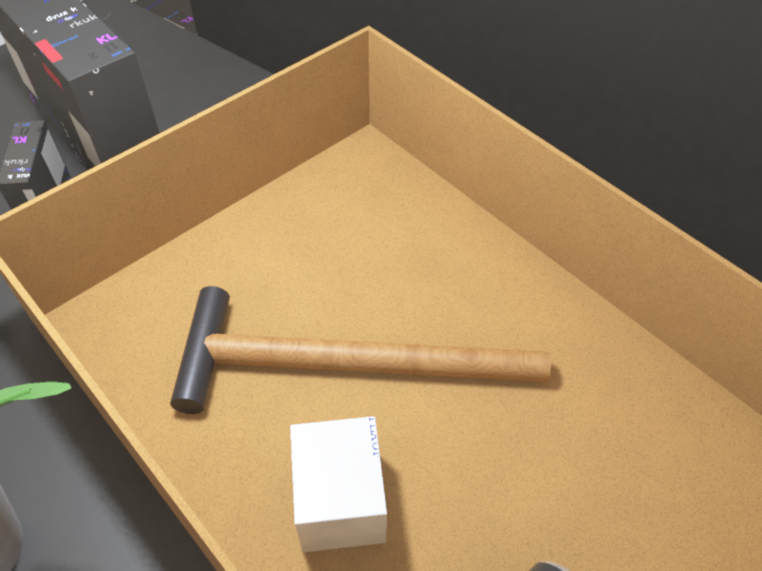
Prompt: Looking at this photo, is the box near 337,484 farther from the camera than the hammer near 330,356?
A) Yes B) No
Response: B) No

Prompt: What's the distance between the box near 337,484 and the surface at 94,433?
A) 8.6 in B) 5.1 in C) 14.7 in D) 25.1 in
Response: A) 8.6 in

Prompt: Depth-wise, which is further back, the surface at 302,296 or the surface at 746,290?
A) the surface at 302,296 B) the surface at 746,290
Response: A) the surface at 302,296

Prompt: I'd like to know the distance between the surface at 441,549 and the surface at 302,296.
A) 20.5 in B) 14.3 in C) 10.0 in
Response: C) 10.0 in

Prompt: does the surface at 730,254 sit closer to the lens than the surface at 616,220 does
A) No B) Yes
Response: A) No

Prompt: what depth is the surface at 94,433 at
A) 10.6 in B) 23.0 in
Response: B) 23.0 in

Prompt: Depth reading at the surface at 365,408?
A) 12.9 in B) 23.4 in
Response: B) 23.4 in

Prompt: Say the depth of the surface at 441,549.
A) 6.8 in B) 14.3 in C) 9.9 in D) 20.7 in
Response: D) 20.7 in

